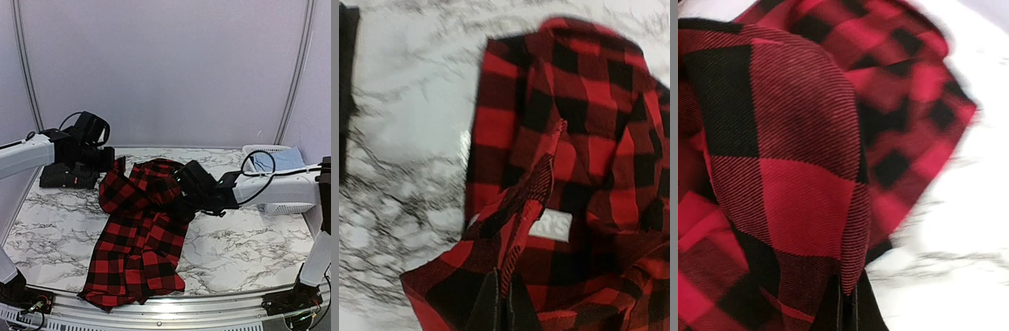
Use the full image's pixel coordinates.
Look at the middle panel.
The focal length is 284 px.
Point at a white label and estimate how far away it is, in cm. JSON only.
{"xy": [552, 226], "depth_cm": 26.7}
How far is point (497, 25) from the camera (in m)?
0.329
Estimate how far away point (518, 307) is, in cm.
6.8
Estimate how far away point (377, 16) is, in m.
0.301
